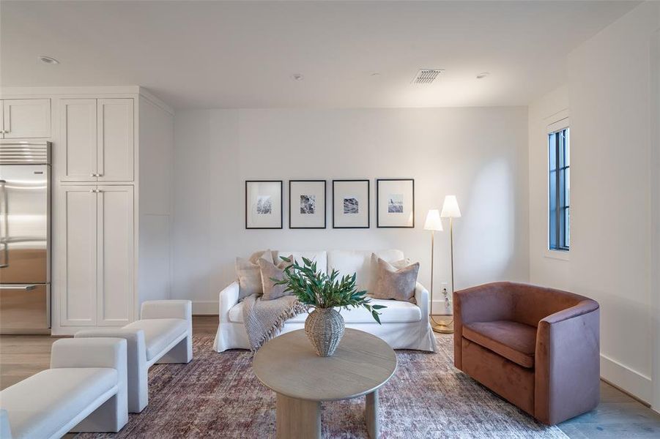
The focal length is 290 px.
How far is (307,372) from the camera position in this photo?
5.23 ft

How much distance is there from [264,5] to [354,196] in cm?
238

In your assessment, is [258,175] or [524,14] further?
[258,175]

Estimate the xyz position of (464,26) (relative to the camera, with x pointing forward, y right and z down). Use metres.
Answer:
(2.23, 1.04, -1.50)

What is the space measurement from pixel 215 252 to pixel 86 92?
2324 mm

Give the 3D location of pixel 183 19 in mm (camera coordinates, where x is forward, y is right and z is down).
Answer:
(2137, -1089, -1490)

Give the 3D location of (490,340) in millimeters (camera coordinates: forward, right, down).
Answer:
(2102, 1173, 887)

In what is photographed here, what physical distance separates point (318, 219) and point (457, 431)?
2685 millimetres

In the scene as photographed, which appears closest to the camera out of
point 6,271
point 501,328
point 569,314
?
point 569,314

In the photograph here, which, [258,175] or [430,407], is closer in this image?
[430,407]

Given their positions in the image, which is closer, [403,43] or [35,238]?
[403,43]

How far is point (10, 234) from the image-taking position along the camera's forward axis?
318 centimetres

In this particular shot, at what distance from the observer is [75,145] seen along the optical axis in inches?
129

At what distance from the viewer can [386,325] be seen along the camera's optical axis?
286cm

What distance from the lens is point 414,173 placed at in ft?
12.9

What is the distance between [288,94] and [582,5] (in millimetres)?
2694

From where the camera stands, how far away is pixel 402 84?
10.5 ft

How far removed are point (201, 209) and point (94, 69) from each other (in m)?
1.83

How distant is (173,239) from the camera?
3910 mm

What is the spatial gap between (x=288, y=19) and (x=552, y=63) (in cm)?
259

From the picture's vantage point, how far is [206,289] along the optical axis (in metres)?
3.91

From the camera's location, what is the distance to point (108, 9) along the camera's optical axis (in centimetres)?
206

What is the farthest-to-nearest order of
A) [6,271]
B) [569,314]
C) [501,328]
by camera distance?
1. [6,271]
2. [501,328]
3. [569,314]
